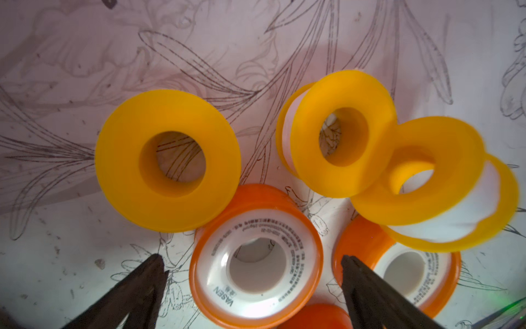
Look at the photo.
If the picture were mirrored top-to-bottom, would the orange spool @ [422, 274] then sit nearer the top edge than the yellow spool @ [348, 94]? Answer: yes
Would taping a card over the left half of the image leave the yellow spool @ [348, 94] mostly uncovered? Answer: yes
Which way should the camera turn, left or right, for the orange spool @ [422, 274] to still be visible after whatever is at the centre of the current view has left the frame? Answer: right
